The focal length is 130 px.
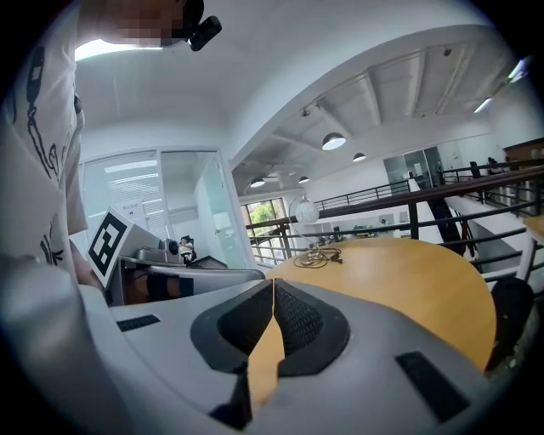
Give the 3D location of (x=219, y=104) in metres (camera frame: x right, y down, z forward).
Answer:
(-1.016, -2.127, 1.842)

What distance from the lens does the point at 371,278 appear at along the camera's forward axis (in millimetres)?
416

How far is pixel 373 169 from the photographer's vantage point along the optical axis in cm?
432.9

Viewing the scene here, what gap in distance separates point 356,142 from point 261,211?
493.9 cm

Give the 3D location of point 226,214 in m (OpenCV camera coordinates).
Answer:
(-0.786, -0.042, 2.059)

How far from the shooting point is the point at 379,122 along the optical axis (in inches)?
127.53

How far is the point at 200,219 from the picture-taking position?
3.73 m

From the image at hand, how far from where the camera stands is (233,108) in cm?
170.2

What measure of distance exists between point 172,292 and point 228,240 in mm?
2299

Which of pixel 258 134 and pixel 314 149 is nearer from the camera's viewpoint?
pixel 258 134

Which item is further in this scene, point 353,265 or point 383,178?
point 383,178

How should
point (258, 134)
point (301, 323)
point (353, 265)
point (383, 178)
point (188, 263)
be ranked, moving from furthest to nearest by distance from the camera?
point (383, 178) > point (188, 263) > point (258, 134) > point (353, 265) > point (301, 323)

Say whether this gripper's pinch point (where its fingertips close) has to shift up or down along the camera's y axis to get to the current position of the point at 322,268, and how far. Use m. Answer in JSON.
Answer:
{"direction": "down", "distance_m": 0.216}

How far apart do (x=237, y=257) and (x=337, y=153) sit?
5487mm

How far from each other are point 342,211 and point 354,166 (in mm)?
5226

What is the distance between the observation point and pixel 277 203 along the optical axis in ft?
18.98

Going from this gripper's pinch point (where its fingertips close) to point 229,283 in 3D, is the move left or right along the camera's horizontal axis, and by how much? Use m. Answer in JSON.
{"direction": "left", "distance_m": 0.030}

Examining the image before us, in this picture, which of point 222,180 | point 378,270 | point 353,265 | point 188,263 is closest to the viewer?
point 378,270

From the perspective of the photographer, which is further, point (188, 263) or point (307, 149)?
point (307, 149)

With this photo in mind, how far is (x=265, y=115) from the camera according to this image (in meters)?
1.29

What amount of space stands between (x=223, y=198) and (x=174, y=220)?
252.1 cm

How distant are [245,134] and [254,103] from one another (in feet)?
1.48

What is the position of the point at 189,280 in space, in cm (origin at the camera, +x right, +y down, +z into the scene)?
(-6.7, 5.1, 8.6)

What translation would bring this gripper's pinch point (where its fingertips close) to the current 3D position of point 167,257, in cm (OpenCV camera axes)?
(-11.7, -0.6, 1.5)

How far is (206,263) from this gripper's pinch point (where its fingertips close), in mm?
4062

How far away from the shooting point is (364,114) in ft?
9.60

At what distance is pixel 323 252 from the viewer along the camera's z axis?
2.506 ft
